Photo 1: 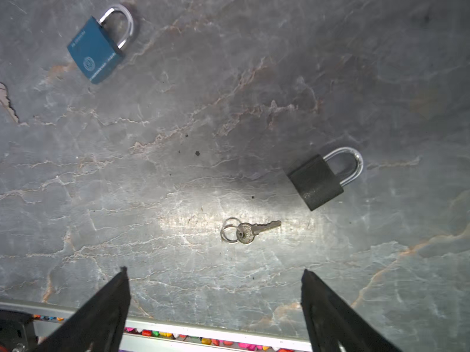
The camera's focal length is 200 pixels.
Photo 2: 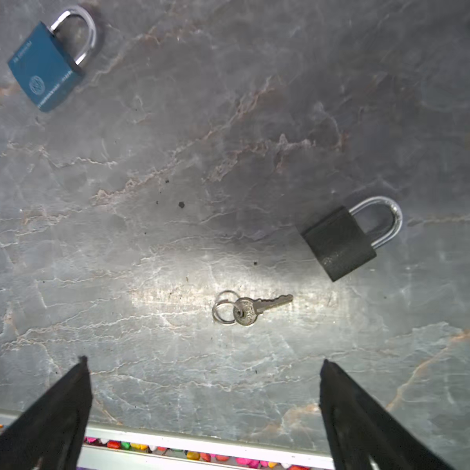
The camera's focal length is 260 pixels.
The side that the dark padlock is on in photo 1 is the right.
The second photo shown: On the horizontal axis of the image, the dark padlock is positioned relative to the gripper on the right.
